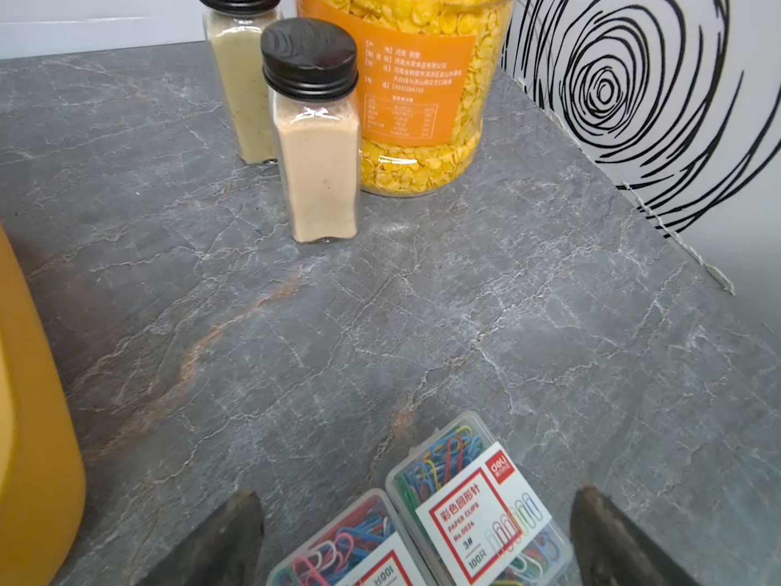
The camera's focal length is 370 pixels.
### What's the distance between the gripper's fingertips and the jar at (426, 23) in cm?
19.4

